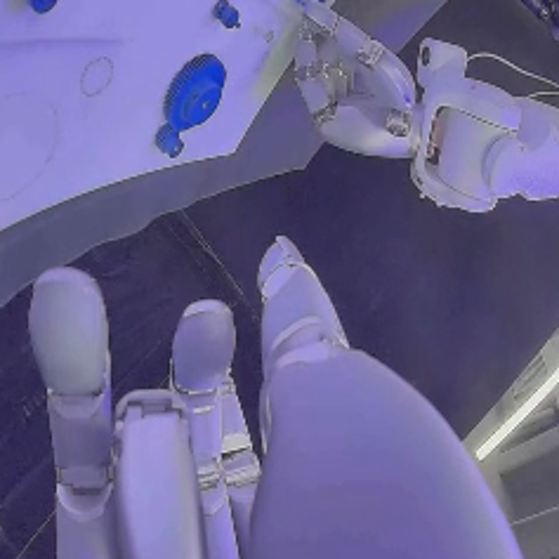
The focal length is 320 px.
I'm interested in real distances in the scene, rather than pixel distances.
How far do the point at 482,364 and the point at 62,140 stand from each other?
1.31 m

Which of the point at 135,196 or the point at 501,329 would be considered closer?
the point at 135,196

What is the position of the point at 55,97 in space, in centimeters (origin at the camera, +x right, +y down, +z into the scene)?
(-13.5, -9.9, 16.7)

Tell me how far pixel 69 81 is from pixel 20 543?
725 mm

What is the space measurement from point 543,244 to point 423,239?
18.84 inches

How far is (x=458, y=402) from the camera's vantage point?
1091mm

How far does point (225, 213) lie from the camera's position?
108.3 cm

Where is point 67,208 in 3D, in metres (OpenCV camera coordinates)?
(-0.186, -0.060, 0.254)

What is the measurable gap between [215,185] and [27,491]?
2.108 ft

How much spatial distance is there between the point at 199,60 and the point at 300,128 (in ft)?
1.38

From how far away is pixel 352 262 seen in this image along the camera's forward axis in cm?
101.7

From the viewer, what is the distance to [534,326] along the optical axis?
994mm

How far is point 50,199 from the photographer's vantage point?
21.7 cm

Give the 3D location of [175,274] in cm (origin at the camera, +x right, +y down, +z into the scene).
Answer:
(-31.5, -2.0, 96.0)

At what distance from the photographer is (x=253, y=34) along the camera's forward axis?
0.28 metres

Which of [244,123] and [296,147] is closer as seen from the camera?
[244,123]

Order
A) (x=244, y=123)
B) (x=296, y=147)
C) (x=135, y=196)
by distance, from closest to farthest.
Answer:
1. (x=135, y=196)
2. (x=244, y=123)
3. (x=296, y=147)

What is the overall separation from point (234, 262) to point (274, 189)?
9.47 inches

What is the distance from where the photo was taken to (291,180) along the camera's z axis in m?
1.02

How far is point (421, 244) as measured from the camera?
979 millimetres

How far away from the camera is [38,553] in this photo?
460 millimetres

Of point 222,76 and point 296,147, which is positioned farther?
point 296,147

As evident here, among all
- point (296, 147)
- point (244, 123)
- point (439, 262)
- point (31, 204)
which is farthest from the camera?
point (439, 262)
